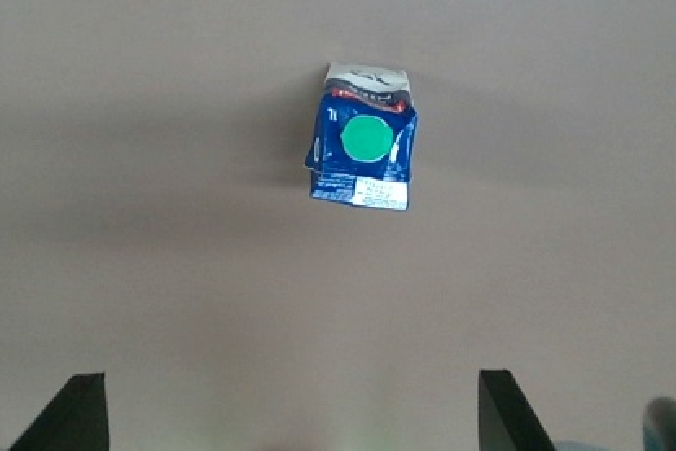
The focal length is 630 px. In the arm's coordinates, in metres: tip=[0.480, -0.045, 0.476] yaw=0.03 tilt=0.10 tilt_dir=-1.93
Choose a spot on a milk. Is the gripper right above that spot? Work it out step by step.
Milk: at (362, 142)
Going straight down, the gripper lands at: (330, 153)
Gap right in the picture ≈ 0.022 m
Gap up in the picture ≈ 0.008 m
Picture right, in the arm's axes = (cos(yaw), sin(yaw)) = (cos(0.03), sin(0.03)) = (1.000, 0.030)
Picture up, in the arm's axes = (-sin(yaw), cos(yaw)) = (-0.030, 1.000)
Move = gap right × picture right + gap up × picture up = 0.022 × (1.000, 0.030) + 0.008 × (-0.030, 1.000) = (0.022, 0.009) m
Target = tip + move = (0.480, -0.045) + (0.022, 0.009) = (0.502, -0.036) m
Length of the move = √(0.022² + 0.009²) = 0.024 m
Lined up (within 0.02 m)? 0.024 ≥ 0.02, so no
